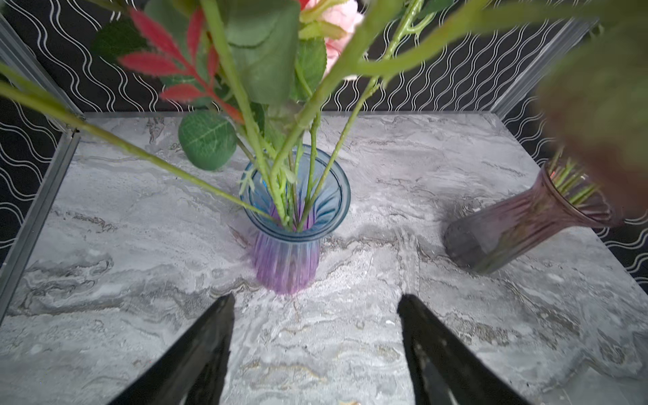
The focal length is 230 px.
Prompt: Assuming x increases rightward, does the purple vase near (493, 235) have a smaller x-coordinate than the image's centre pixel?
Response: no

Prompt: If something is placed just right of the purple vase near (493, 235) in the picture, is it on the side of the purple vase near (493, 235) that faces the blue vase near (293, 259)?
Response: no

